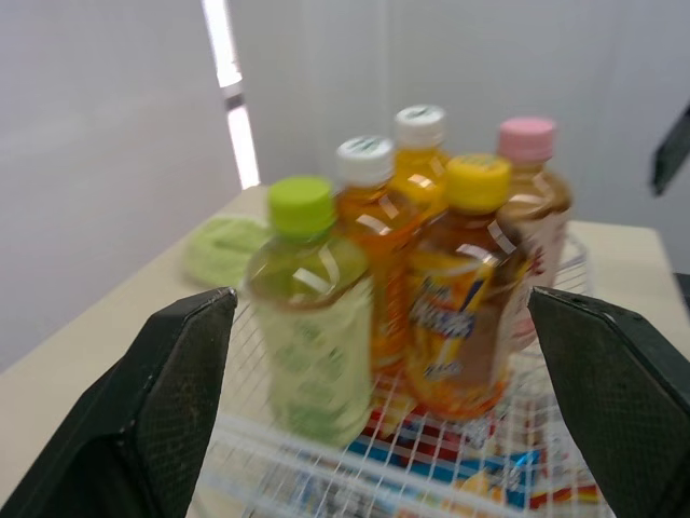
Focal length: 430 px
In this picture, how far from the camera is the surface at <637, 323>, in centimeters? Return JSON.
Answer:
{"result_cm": 7.2}
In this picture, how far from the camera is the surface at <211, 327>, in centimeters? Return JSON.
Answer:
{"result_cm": 8.3}
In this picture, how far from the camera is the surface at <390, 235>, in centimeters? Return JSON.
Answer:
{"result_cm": 23.2}
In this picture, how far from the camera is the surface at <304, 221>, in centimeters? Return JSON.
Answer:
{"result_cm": 20.3}
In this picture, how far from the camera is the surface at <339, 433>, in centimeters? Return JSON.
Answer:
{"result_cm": 26.6}
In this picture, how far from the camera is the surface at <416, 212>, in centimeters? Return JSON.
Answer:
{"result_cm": 24.5}
